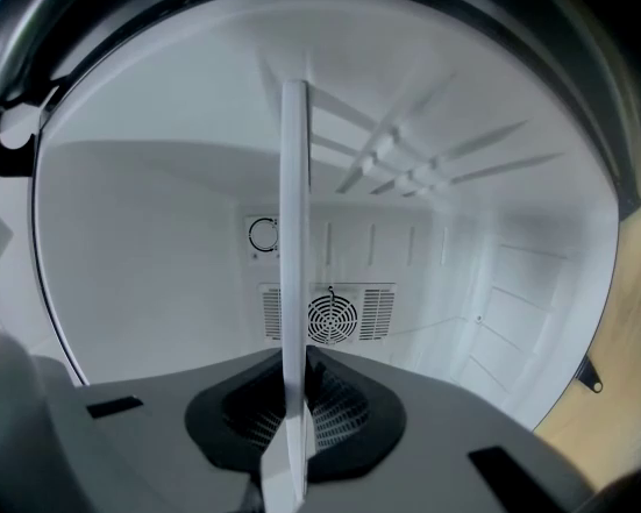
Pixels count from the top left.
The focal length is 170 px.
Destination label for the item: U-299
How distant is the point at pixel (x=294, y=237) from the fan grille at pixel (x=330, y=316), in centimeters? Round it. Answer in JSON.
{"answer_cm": 19}

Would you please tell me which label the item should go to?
U-299

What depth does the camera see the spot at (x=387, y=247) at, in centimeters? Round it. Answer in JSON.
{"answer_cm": 23}

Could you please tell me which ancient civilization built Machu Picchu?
The Inca

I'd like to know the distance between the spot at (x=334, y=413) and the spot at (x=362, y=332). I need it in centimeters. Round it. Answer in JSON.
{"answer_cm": 20}

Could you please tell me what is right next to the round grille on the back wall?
Slatted vents are next to the round grille, one on each side.

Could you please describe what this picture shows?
It is a wide-angle view into a white appliance interior that looks like a fridge, with vents on the back wall and a thin white panel standing upright in the middle.

